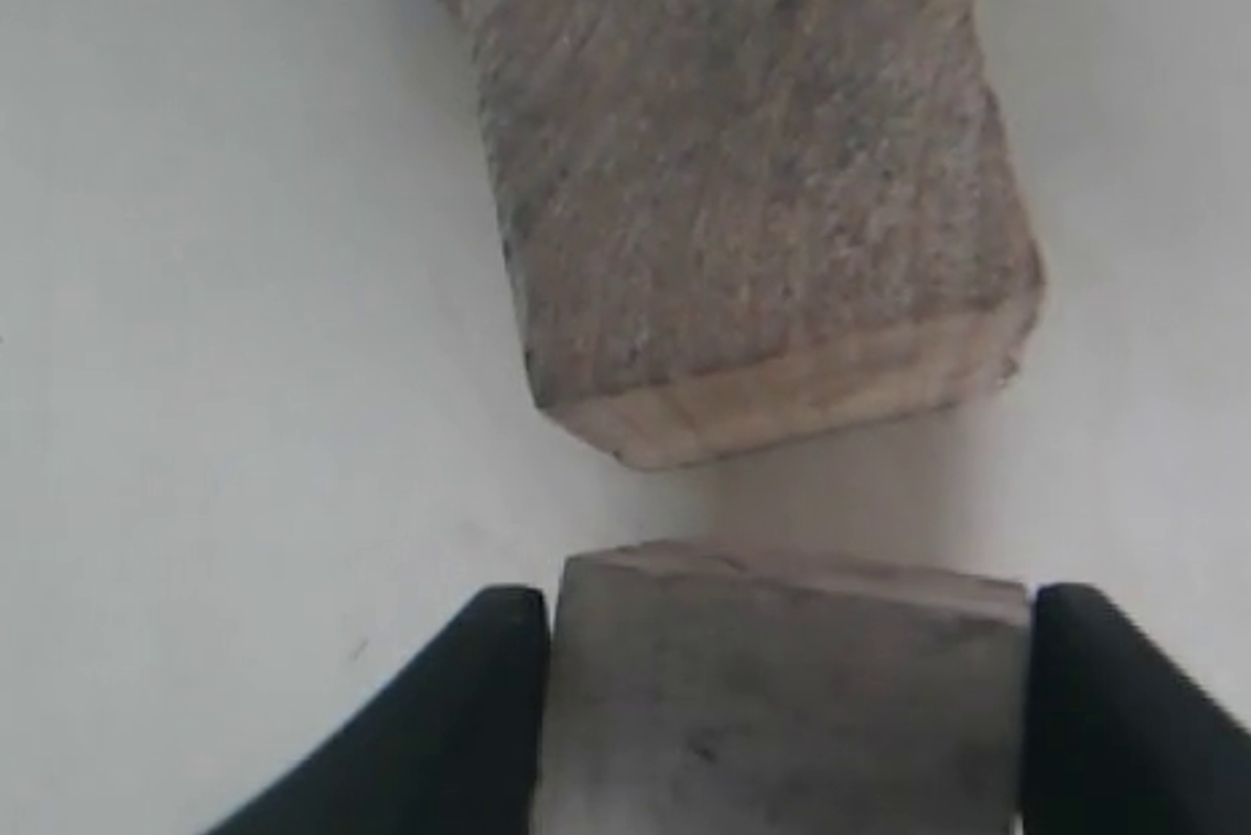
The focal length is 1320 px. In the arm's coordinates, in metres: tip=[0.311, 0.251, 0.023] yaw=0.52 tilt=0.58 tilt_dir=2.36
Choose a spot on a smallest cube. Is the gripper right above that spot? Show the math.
Smallest cube: pixel (779, 812)
Going straight down, the gripper lands at: (773, 667)
Gap right in the picture ≈ 0.003 m
Gap up in the picture ≈ -0.010 m
Picture right, in the arm's axes = (cos(yaw), sin(yaw)) = (cos(0.52), sin(0.52)) = (0.868, 0.497)
Picture up, in the arm's axes = (-sin(yaw), cos(yaw)) = (-0.497, 0.868)
Move = gap right * picture right + gap up * picture up = 0.003 * (0.868, 0.497) + (-0.010) * (-0.497, 0.868) = (0.008, -0.007) m
New position = tip + move = (0.311, 0.251) + (0.008, -0.007) = (0.319, 0.244) m
Length of the move = sqrt(0.008^2 + (-0.007)^2) = 0.011 m
Lined up (within 0.02 m)? 0.011 < 0.02, so yes
